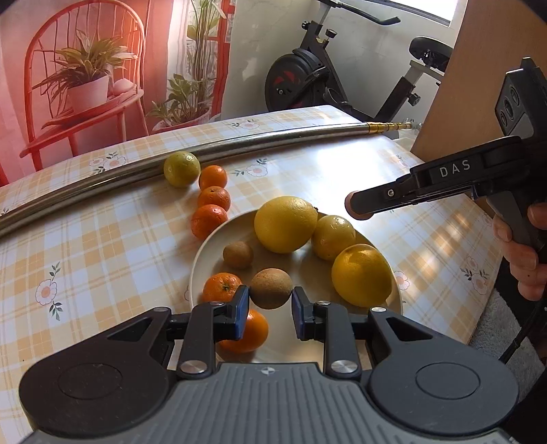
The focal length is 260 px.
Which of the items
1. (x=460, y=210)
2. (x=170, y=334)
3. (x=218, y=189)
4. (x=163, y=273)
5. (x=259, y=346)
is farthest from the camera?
(x=460, y=210)

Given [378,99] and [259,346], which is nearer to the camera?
[259,346]

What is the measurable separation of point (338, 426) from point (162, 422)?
0.116ft

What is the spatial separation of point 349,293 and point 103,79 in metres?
0.783

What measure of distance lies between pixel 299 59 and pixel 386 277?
1.278 m

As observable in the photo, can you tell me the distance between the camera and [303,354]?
19.3cm

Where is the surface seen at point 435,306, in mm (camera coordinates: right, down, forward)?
(197, 89, 245)

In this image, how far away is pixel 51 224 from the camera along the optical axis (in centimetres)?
23.8

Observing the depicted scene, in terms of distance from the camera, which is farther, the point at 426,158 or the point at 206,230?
the point at 426,158

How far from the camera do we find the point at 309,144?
45.0 cm

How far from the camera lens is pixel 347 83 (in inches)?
48.46

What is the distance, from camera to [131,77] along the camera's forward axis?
1.996 feet

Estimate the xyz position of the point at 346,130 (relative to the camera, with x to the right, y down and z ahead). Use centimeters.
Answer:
(16.3, -21.0, 48.9)

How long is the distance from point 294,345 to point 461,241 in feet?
1.103

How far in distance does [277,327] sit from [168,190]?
218 mm

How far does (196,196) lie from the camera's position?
310mm

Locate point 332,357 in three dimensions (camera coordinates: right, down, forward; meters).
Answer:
(0.018, 0.036, 0.065)

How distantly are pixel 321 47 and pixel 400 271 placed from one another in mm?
1164

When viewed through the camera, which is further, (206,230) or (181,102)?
(181,102)

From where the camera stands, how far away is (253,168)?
36.9 centimetres

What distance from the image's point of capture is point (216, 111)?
44.70 inches

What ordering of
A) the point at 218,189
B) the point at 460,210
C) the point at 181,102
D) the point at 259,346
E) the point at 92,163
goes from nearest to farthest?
the point at 259,346
the point at 218,189
the point at 92,163
the point at 460,210
the point at 181,102

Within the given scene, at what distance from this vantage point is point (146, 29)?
1.746 ft
